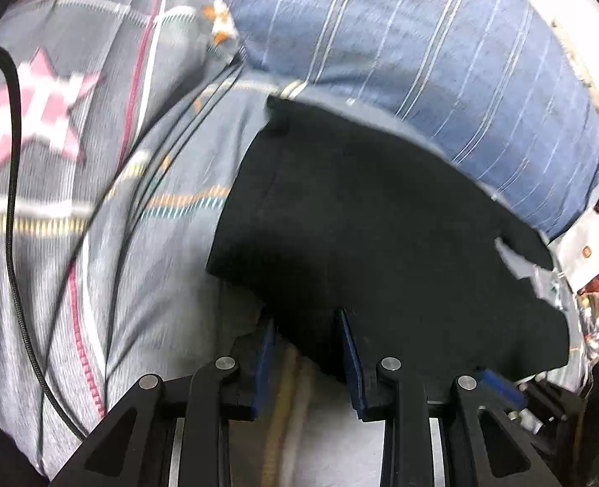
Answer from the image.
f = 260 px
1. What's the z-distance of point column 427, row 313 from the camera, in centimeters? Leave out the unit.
16.1
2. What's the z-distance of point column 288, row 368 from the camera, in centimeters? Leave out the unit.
12.4
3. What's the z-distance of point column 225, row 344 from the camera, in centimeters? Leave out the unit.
11.6
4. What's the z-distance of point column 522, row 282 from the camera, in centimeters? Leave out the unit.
21.6
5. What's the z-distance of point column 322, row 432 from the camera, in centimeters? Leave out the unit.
11.2
